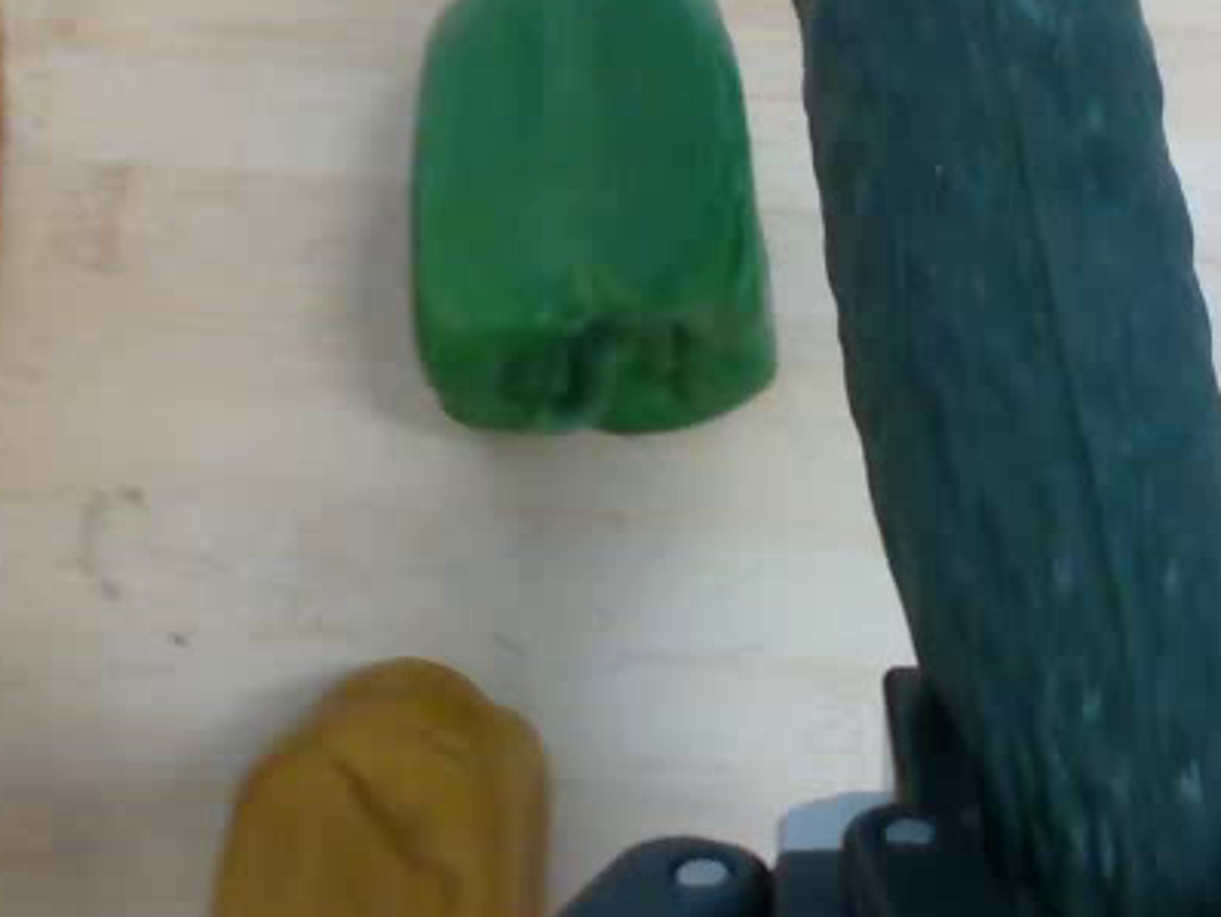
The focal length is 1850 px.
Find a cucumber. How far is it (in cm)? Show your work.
Location: (1038, 406)
Opposite edges: (867, 464), (1218, 406)
Span in pixels = sqrt((1218 - 867)**2 + (464 - 406)**2) = 356 px
Physical span ~ 3.3 cm
Depth = focal length * physical span / span in pixels = 1850 * 3.3 / 356 = 17.1 cm
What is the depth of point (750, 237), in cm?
31.8
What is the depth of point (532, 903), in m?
0.321
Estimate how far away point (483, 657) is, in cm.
35.2
